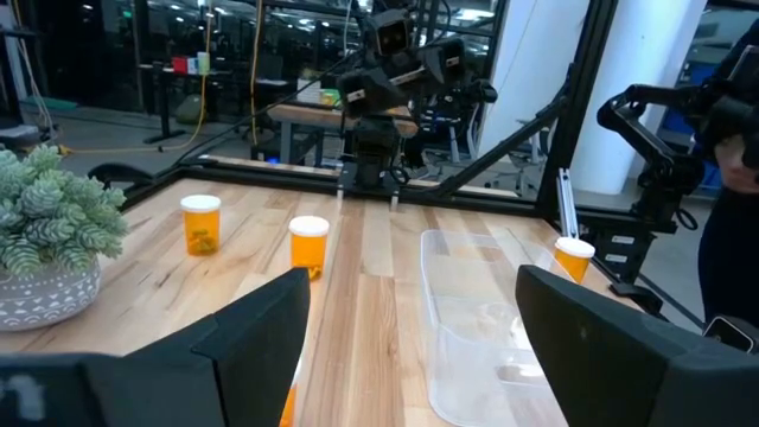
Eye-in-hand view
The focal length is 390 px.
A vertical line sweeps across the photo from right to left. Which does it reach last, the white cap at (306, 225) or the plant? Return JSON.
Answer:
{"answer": "the plant"}
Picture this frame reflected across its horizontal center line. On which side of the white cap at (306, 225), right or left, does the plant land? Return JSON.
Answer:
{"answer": "left"}
